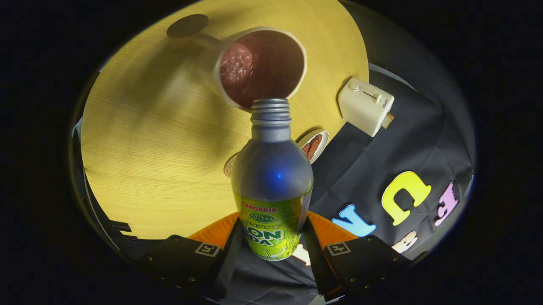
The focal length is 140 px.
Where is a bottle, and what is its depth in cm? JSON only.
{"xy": [272, 172], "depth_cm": 8.2}
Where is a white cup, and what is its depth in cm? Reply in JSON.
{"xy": [270, 79], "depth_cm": 14.3}
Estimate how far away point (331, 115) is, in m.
0.453
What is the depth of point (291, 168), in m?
0.085
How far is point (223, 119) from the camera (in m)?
0.228
